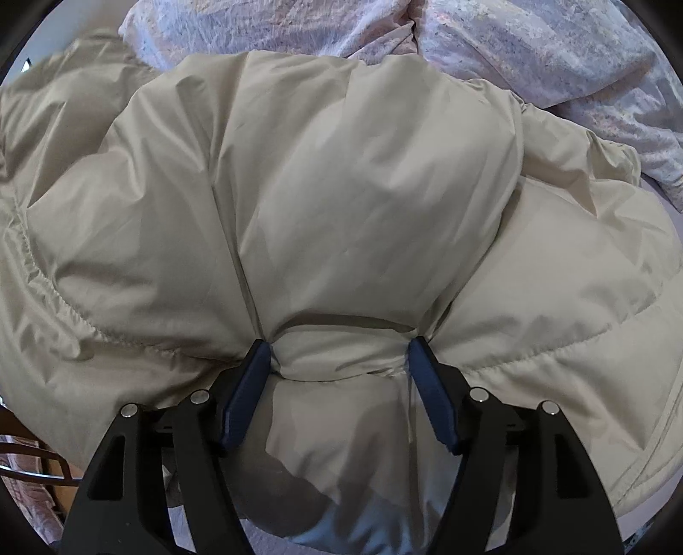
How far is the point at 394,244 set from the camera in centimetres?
9.1

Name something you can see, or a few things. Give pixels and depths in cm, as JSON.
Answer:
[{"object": "cream puffer jacket", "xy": [342, 192], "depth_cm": 8.6}]

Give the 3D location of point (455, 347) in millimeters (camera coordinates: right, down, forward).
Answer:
(50, 31, 105)

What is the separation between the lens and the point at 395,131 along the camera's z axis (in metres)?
0.08

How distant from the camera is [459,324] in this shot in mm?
103

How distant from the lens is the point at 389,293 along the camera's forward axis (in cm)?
10.0

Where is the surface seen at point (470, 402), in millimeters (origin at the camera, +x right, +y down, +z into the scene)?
(40, 39, 68)

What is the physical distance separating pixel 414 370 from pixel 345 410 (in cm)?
3.3

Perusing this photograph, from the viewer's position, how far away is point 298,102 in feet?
0.29

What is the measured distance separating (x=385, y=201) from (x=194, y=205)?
0.237 feet

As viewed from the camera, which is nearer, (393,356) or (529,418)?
(529,418)

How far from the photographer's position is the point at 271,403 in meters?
0.10

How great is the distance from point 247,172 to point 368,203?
48mm

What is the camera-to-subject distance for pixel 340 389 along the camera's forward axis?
0.11 meters

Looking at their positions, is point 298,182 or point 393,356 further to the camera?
point 393,356

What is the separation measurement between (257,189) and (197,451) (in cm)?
9.0

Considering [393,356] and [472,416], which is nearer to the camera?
[472,416]

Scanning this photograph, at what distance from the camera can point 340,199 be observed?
86 millimetres
